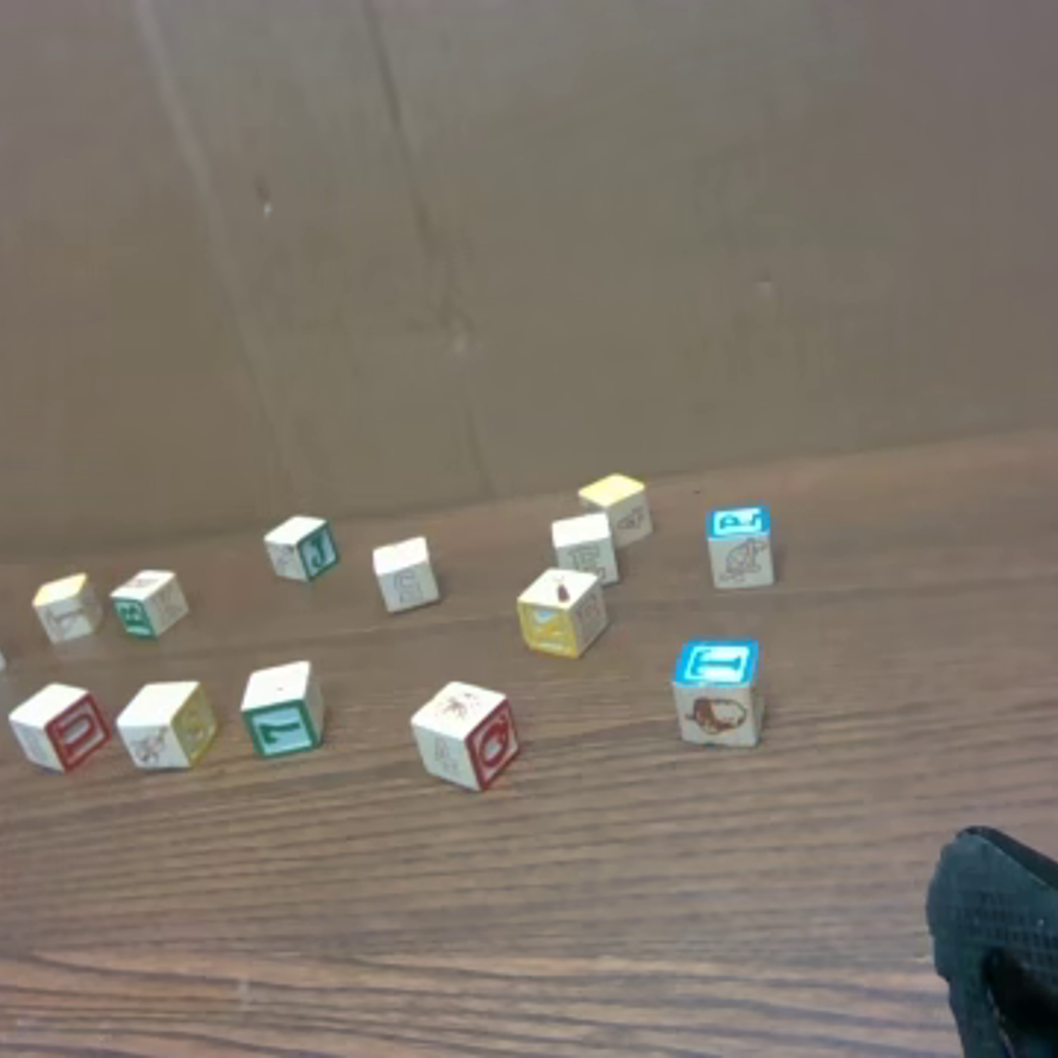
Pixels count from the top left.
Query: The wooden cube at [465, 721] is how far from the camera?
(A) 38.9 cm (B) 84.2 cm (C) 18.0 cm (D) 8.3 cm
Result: A
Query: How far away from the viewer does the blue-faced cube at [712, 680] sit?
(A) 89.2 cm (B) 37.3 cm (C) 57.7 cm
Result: B
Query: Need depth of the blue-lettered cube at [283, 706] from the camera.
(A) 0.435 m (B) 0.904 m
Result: A
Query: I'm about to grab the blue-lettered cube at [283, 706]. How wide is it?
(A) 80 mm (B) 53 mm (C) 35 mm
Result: C
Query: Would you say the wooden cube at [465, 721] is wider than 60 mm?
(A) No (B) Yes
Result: A
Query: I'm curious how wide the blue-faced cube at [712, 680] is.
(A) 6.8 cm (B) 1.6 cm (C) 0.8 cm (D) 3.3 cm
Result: D
